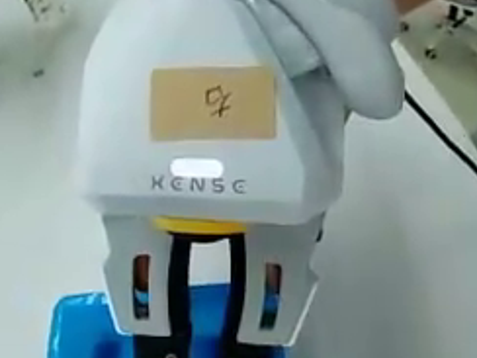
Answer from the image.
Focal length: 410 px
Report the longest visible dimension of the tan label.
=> About 26 mm, I think.
